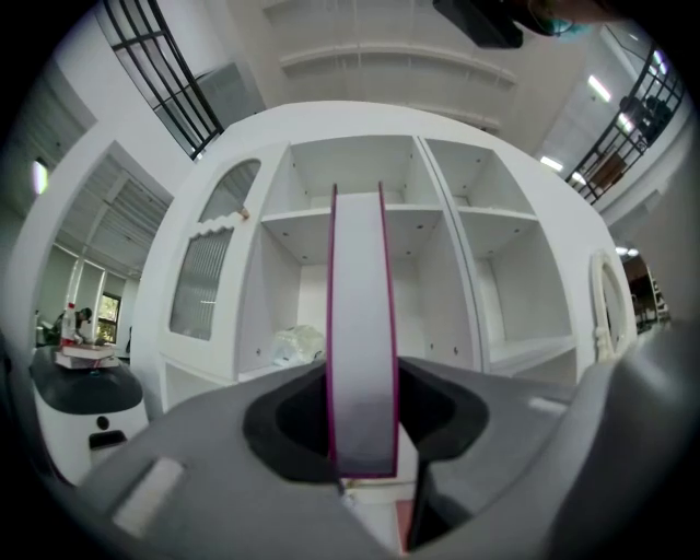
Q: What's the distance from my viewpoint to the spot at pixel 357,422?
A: Approximately 3 inches.
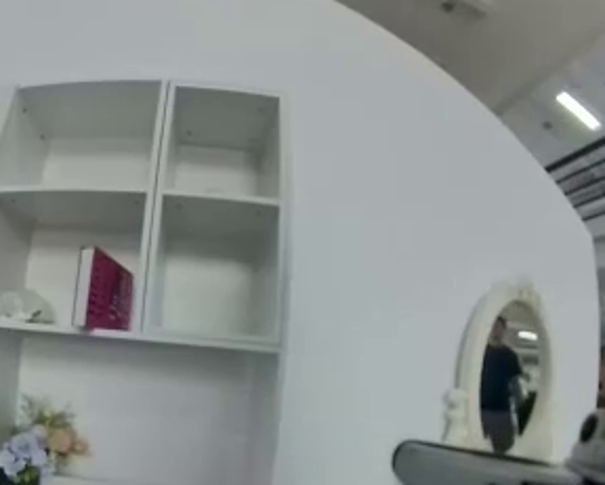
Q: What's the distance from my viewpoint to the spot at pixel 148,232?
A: Approximately 25 inches.
